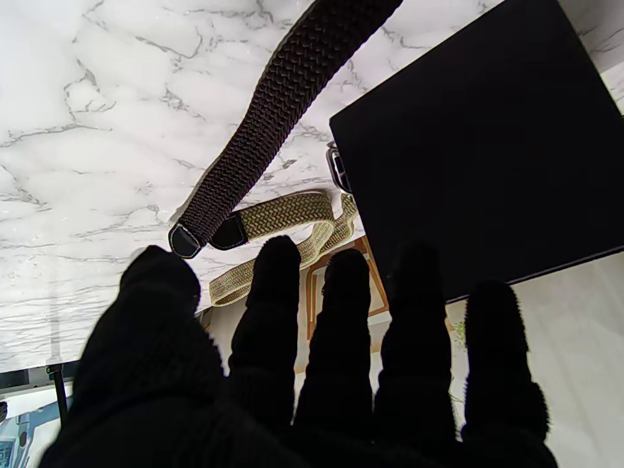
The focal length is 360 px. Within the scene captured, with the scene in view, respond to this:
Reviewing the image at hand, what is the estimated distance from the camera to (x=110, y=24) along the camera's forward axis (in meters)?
0.16

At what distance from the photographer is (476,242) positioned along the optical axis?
0.19 m

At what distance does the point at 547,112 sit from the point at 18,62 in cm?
24.8

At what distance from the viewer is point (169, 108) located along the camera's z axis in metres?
0.21

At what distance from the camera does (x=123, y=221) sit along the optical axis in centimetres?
32.0

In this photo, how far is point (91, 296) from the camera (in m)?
0.49

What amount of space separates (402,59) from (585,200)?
129 mm

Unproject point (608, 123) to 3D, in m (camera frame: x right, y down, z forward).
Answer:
(0.142, -0.053, 0.162)

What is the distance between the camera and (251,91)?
0.21 meters

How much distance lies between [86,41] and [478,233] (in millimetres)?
208

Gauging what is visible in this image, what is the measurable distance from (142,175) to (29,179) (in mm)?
64

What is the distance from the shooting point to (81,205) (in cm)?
27.7

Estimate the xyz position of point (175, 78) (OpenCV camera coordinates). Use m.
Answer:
(-0.070, -0.080, 0.190)

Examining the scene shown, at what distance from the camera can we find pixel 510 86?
188mm

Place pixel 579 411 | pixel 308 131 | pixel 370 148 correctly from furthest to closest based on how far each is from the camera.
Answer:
pixel 579 411 > pixel 308 131 > pixel 370 148

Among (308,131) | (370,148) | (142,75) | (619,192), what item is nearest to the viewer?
(619,192)

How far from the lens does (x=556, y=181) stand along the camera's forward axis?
0.17 m

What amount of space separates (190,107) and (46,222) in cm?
16.9

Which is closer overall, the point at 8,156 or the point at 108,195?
the point at 8,156

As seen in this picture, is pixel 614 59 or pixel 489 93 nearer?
pixel 489 93

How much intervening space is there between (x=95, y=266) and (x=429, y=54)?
386mm

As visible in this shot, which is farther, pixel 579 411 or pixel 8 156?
pixel 579 411

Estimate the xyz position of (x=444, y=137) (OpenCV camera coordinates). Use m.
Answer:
(0.078, -0.056, 0.206)
